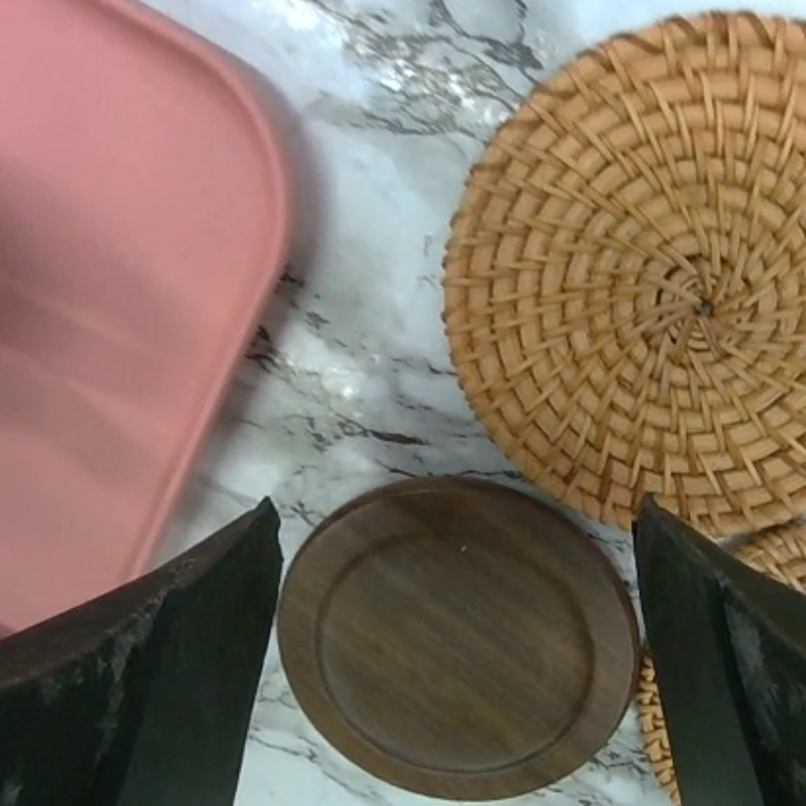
Q1. What lateral correction lines the TCP up with the woven coaster at (710, 261)? Give it in inches. Return JSON. Count right as positive.
A1. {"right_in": 2.0}

Q2. For the next grasp on the pink tray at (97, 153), shift left or shift right? Return JSON.
A2. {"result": "left"}

Q3. How far ahead along the tool axis is the pink tray from the TCP? Give it in inches. Return JSON.
A3. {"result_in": 2.8}

Q4. How much space is there between your fingertips and the dark brown coaster at (457, 634)? Give it in inches. Return JSON.
A4. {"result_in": 2.0}

Q5. depth from camera for the woven coaster at (710, 261)
Give it in inches. Return JSON.
A5. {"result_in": 6.1}

